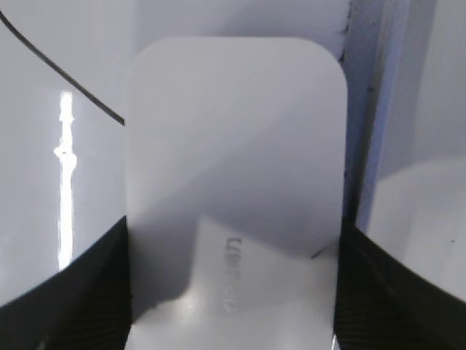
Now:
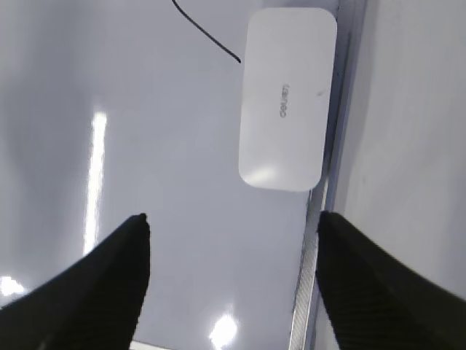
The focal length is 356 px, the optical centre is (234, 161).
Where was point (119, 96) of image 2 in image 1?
out of view
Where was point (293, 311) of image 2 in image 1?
out of view
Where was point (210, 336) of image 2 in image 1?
out of view
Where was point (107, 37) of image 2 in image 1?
out of view
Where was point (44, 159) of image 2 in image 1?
out of view
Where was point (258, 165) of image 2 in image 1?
out of view
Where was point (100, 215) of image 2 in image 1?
out of view
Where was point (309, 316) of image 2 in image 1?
out of view
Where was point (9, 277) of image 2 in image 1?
out of view
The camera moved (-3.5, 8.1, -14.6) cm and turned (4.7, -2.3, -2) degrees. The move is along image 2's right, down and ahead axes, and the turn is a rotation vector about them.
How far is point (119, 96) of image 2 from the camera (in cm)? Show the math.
In image 1: out of view, so can't triangulate
Estimated depth ≈ 31.4 cm
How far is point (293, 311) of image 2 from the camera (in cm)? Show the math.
In image 1: out of view, so can't triangulate
Estimated depth ≈ 30.4 cm
